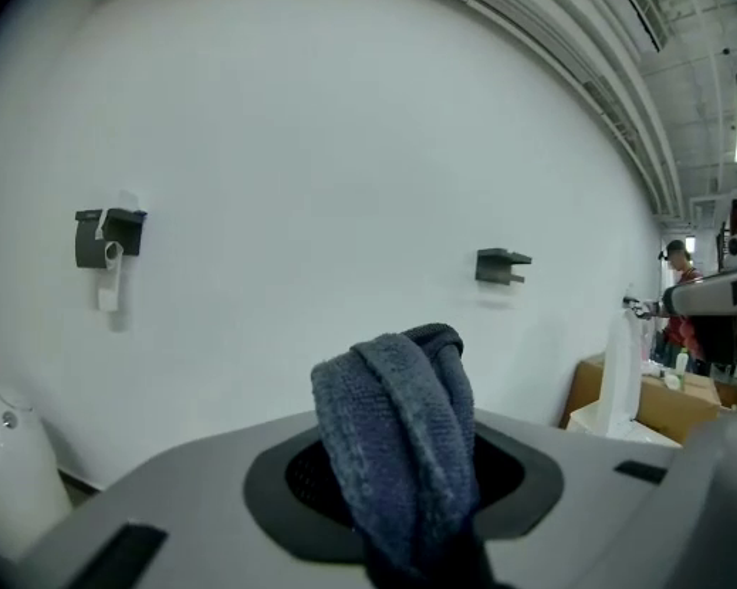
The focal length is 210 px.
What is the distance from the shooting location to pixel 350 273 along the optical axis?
53.7cm

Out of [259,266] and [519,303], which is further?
[519,303]

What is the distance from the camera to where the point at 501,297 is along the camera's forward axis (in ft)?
2.162

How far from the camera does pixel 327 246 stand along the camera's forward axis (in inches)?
20.49

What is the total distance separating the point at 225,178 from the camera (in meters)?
0.449

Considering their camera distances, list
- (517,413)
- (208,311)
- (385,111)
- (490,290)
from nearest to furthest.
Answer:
1. (208,311)
2. (385,111)
3. (490,290)
4. (517,413)

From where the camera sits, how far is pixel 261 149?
18.24 inches

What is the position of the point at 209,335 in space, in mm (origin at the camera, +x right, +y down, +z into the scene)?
(-389, 95, 466)

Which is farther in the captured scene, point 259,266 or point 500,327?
point 500,327

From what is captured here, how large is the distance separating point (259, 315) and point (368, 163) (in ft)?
1.556

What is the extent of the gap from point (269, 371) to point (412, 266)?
46.2cm

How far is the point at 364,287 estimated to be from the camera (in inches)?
21.52

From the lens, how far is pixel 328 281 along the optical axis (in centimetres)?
52.6

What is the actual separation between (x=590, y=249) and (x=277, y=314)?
1499 millimetres

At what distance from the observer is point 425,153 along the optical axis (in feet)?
1.849

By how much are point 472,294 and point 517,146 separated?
670mm

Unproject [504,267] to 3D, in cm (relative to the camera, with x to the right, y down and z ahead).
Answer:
(46.5, -9.9, 64.3)
